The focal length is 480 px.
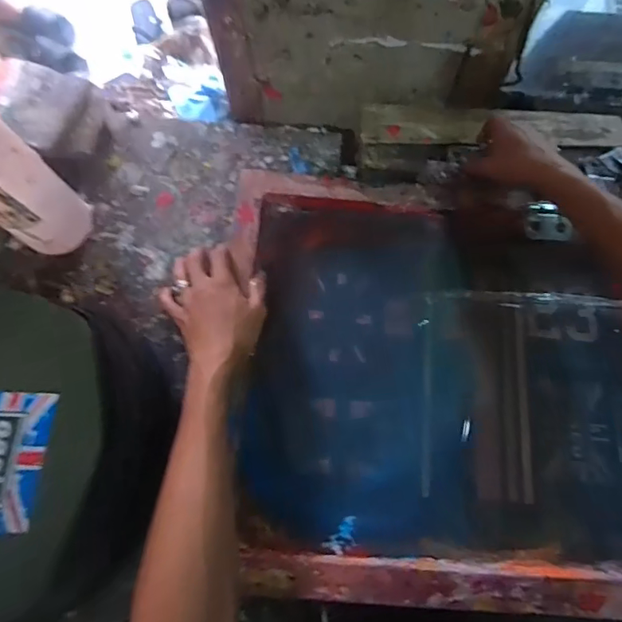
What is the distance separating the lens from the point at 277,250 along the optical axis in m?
0.624

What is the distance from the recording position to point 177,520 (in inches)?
15.68

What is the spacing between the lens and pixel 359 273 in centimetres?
61.3

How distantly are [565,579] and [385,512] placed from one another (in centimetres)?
18.4

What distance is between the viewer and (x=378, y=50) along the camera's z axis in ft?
2.021

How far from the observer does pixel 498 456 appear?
0.552 metres

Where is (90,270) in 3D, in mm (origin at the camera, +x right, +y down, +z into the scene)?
(-275, -53, 621)

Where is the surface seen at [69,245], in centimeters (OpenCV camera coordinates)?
(-30.0, -8.4, 61.8)

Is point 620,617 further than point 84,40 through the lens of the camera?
No

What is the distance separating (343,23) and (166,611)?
0.623 metres

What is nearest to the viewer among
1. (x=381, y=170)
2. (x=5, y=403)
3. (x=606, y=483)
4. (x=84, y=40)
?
(x=5, y=403)

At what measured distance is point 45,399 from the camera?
0.468 m

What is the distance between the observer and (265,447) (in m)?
0.558

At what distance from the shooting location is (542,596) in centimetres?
47.6

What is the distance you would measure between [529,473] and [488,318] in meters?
0.179

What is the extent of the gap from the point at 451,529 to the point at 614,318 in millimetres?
327

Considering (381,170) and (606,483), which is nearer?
(606,483)

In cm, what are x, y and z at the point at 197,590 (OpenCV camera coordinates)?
(-8.0, 20.0, 37.3)

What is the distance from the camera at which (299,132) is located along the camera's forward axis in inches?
26.66

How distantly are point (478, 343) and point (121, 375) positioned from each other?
0.396m

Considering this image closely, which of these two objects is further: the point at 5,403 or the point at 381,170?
the point at 381,170

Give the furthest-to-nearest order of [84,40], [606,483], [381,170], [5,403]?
[84,40], [381,170], [606,483], [5,403]

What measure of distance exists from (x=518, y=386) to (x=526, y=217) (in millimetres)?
214
